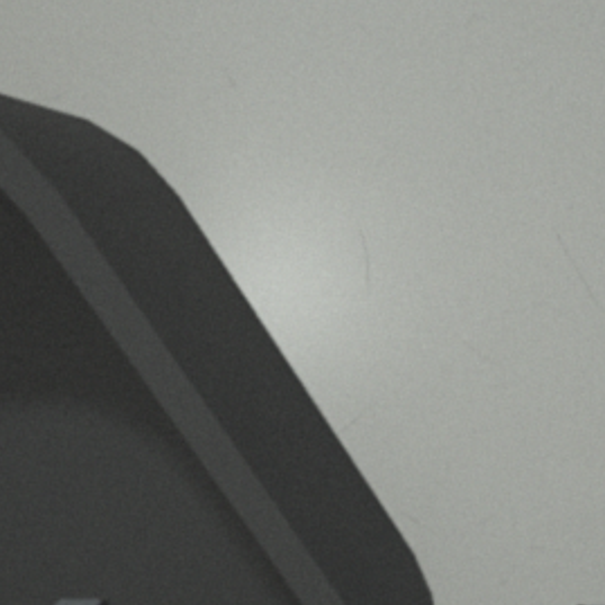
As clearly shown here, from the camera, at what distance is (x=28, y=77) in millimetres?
207

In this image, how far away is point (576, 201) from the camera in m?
0.199

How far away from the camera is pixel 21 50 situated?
20.7 cm

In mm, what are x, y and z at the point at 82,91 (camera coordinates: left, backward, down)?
(54, -207, -52)

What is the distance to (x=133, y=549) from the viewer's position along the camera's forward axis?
0.717 feet

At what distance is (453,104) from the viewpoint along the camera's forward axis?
199 millimetres

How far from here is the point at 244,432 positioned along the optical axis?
14.0 centimetres

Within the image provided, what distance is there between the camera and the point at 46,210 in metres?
0.128

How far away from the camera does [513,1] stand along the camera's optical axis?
0.640ft

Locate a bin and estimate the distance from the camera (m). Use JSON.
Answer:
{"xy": [82, 486], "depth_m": 0.217}

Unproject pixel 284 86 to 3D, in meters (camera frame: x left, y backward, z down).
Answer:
(0.004, -0.202, -0.053)
